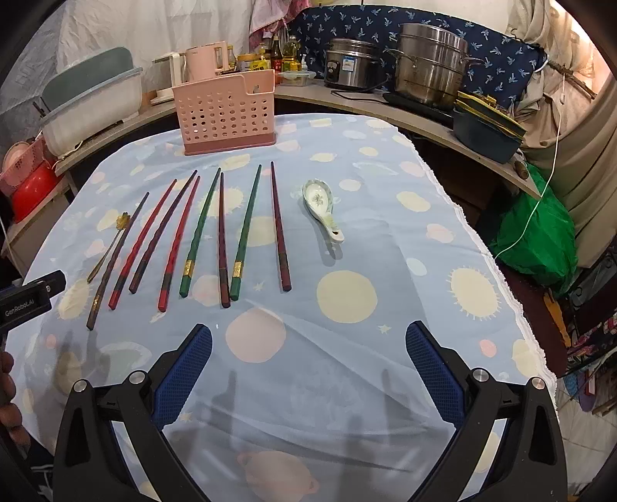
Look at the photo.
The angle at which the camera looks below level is 46 degrees.
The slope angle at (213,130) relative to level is 89 degrees.
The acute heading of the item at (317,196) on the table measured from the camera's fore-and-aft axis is 1 degree.
